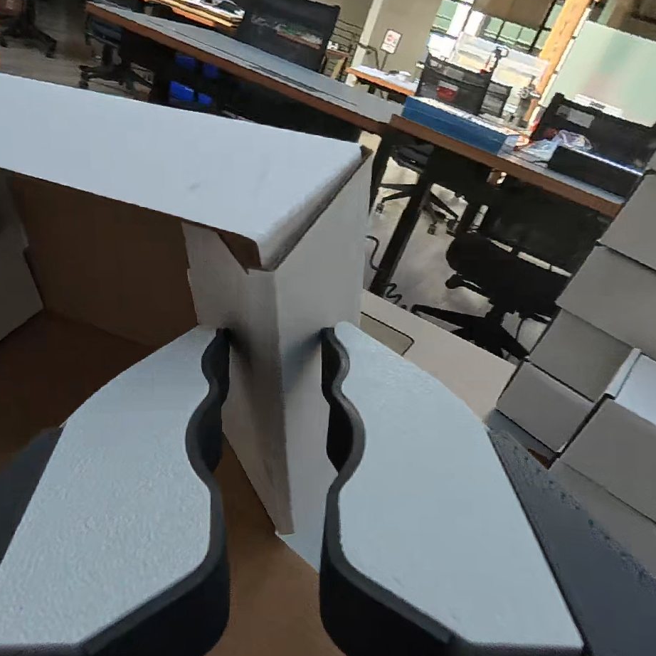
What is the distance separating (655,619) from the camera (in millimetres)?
68

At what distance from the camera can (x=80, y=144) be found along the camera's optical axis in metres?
0.134

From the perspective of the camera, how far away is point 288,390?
0.131 m

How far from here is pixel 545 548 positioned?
2.96 inches

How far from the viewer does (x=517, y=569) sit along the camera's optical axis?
0.237 ft

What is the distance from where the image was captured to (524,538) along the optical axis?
3.01 inches

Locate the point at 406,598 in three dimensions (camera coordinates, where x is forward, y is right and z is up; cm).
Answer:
(6.7, 0.9, -3.2)

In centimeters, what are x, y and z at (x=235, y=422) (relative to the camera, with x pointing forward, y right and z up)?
(16.1, -2.8, -2.8)

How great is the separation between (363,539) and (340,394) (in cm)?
3.2

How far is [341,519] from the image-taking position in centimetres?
7.7

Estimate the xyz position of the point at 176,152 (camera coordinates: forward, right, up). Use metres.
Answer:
(0.132, -0.036, 0.039)

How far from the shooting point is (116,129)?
0.141 meters

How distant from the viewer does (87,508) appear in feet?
0.246
